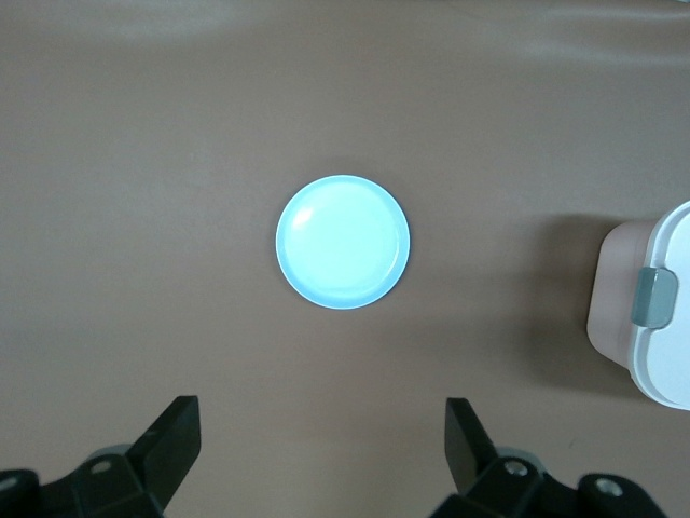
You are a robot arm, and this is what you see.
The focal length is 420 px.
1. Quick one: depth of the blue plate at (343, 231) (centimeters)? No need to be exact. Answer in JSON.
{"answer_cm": 59}
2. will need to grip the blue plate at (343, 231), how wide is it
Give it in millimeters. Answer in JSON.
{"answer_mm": 186}
